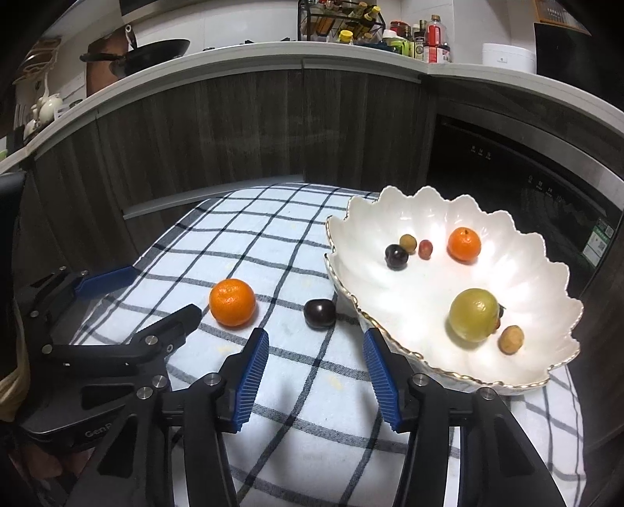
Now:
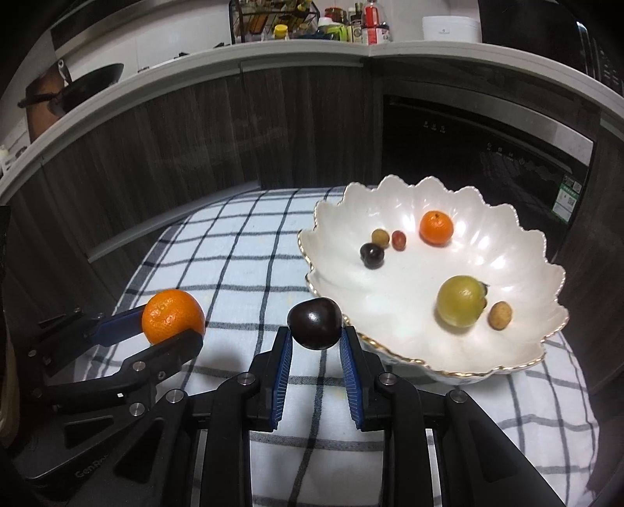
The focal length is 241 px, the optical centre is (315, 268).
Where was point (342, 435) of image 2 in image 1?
[323, 420]
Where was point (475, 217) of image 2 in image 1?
[504, 241]
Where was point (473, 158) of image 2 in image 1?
[513, 189]
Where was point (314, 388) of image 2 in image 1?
[309, 368]
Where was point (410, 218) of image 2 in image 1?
[440, 230]
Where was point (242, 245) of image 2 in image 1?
[274, 226]
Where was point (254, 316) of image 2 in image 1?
[270, 289]
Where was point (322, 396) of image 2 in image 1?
[314, 377]
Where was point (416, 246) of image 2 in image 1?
[441, 258]
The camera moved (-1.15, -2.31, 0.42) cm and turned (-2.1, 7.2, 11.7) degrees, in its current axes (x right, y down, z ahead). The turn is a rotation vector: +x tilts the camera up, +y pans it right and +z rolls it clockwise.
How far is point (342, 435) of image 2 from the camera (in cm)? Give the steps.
Match in image 1: (323, 420)
Lens distortion: too large to triangulate
Depth by eye: about 14.7 cm
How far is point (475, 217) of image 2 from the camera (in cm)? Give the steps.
Match in image 1: (504, 241)
Lens distortion: too large to triangulate
Depth by eye: about 27.0 cm
